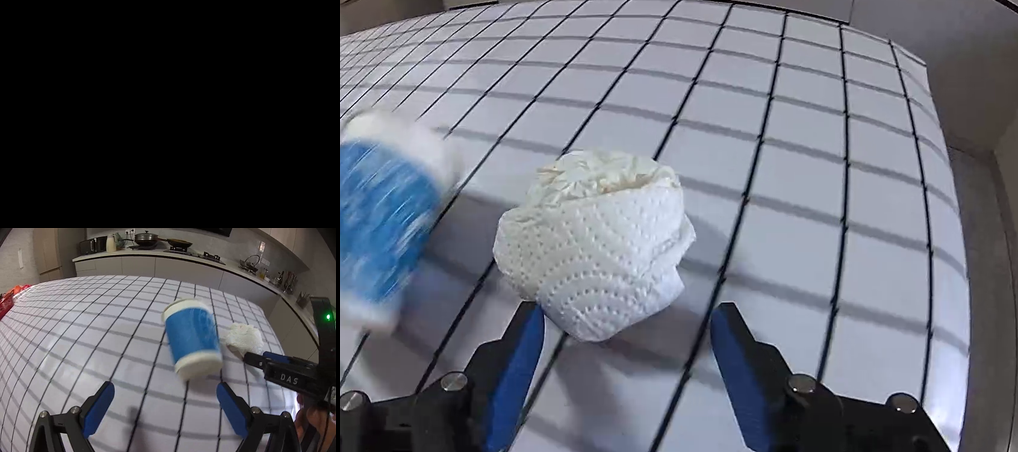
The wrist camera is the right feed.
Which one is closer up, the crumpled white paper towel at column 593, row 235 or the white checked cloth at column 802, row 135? I'd say the crumpled white paper towel.
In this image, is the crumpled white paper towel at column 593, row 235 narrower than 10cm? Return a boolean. true
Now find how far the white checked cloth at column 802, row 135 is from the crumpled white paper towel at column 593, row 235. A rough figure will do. About 13cm, straight-line.
